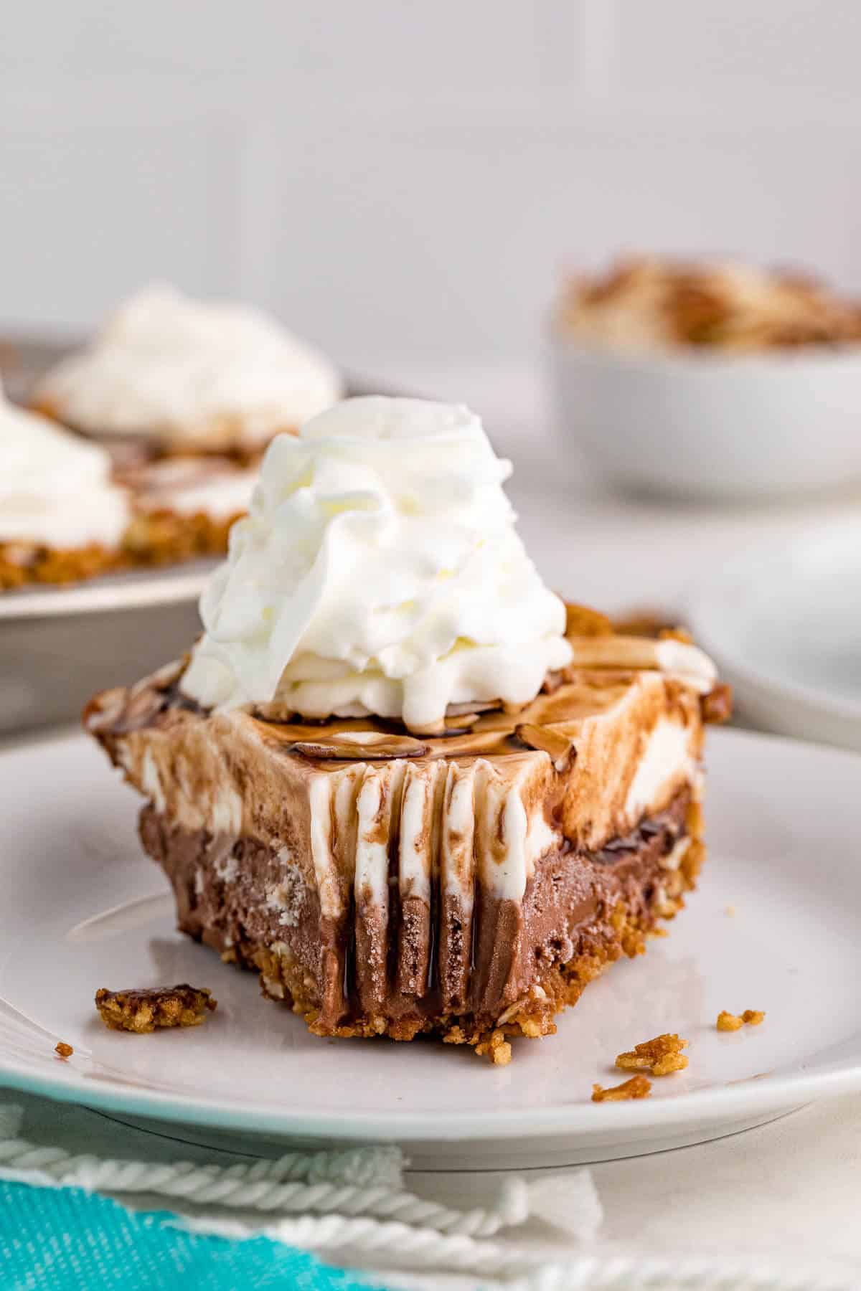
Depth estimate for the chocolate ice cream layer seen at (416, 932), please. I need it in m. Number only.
0.400
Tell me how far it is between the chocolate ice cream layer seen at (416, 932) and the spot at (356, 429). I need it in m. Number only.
0.086
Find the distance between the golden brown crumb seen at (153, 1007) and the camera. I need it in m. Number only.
0.401
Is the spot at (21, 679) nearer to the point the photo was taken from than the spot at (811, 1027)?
nope
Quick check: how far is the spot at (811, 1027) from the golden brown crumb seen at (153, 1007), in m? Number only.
0.101
